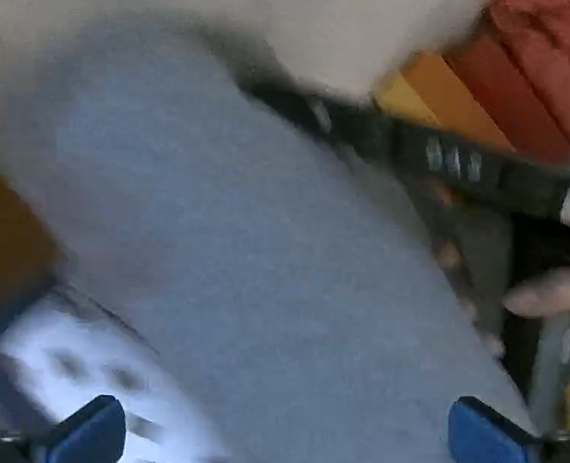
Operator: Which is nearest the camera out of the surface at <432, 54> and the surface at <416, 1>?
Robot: The surface at <416, 1>
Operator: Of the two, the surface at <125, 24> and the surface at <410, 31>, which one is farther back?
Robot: The surface at <410, 31>
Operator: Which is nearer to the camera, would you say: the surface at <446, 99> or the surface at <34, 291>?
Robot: The surface at <34, 291>
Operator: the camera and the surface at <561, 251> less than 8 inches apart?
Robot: Nope
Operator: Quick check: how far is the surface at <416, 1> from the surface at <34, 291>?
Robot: 19.0 inches
